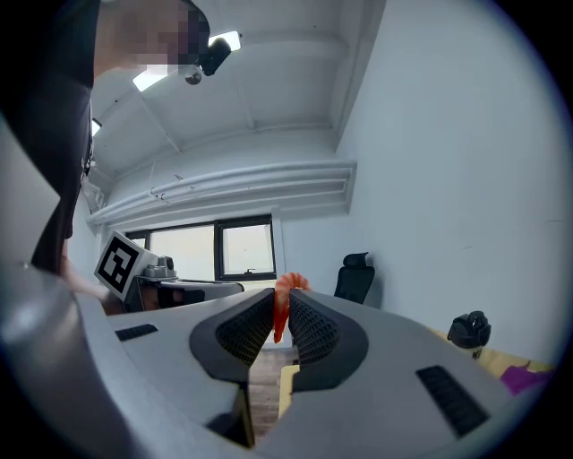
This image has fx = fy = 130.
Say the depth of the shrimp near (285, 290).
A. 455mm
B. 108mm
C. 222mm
B.

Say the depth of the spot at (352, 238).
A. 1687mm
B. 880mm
A.

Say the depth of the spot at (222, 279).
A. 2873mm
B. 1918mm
B.

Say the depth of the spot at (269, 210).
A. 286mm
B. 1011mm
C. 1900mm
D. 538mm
C.

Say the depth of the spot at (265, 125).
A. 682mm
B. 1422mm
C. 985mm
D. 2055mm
D.

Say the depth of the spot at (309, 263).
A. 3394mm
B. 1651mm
B.

